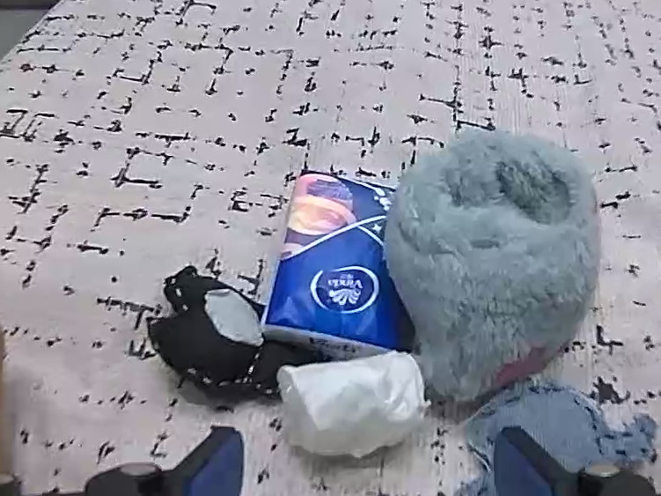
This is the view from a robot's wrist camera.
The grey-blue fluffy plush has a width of 7 cm.
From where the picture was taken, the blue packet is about 24 cm away.
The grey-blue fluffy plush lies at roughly 22 cm from the camera.
